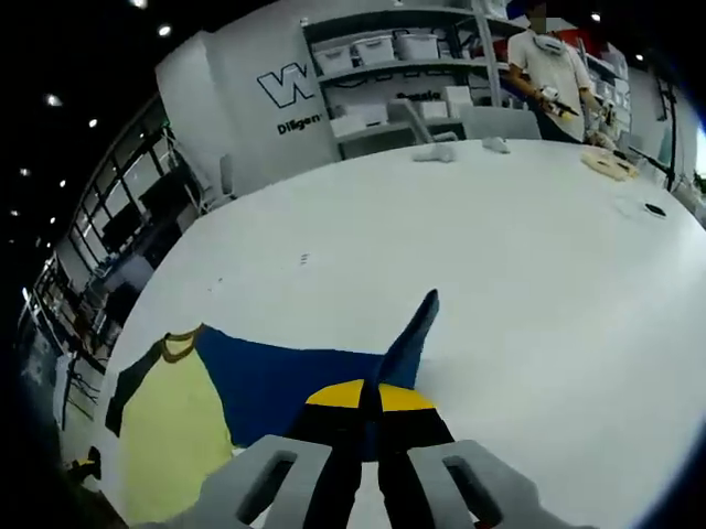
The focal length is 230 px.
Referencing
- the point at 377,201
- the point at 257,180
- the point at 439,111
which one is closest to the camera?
the point at 377,201

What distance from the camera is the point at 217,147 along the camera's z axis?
67.20 inches

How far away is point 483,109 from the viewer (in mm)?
726

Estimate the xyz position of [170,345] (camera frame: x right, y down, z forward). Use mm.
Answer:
(-367, 130, 308)

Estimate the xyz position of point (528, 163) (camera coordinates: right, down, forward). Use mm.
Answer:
(493, -342, 517)

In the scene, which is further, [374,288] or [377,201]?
[377,201]

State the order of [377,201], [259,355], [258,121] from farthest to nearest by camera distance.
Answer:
[258,121] > [377,201] > [259,355]

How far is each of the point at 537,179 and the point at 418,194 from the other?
13.21 inches

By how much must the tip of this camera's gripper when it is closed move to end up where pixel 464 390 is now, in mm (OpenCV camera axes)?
(81, 51, 57)

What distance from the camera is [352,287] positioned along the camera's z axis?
0.318 metres

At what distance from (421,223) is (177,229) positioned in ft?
7.994

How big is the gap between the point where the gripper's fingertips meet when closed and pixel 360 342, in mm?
127

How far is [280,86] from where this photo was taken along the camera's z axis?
1.660m

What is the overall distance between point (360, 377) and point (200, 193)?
2.648m

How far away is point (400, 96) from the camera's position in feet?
6.130

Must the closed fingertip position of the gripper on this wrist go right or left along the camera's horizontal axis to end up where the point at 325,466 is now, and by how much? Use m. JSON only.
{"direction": "left", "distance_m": 0.022}

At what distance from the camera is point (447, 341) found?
0.745ft

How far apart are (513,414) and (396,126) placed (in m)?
1.948

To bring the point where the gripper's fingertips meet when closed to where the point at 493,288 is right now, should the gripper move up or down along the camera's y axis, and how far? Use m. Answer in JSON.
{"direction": "up", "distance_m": 0.041}

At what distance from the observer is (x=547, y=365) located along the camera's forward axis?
170 millimetres

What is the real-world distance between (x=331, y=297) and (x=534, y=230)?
345 millimetres

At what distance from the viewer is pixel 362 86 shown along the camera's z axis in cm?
177.4

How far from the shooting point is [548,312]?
0.689 feet

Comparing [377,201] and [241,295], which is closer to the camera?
[241,295]

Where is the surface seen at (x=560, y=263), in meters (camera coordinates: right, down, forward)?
(0.283, -0.018, 0.251)

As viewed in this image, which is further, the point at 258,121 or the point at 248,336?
the point at 258,121

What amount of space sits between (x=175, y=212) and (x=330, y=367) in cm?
257.2
